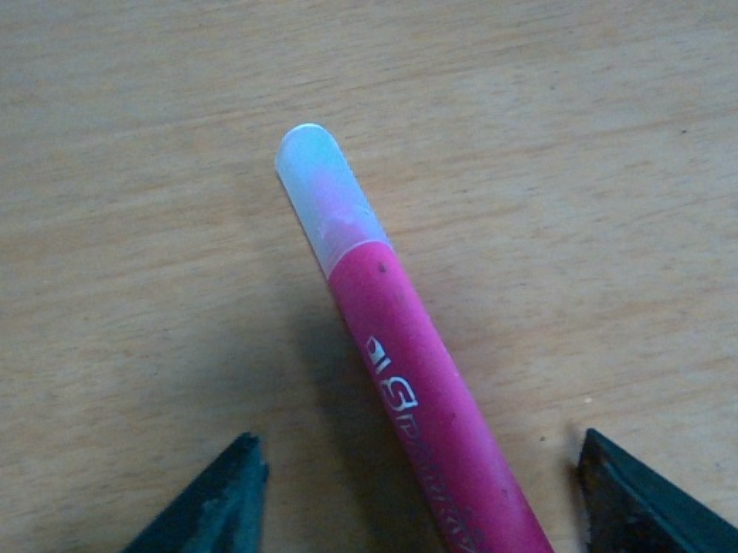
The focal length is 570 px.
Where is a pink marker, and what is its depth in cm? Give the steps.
Position in the image: (465, 482)
Edges: (398, 435), (471, 396)
Apparent size = √((471 - 398)² + (435 - 396)²) = 83 px
Physical size ≈ 1.4 cm
Depth = focal length · physical size / apparent size = 570 · 1.4 / 83 = 9.6 cm
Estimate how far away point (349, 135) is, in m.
0.14
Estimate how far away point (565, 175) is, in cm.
13.3
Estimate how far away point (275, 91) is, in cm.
14.7
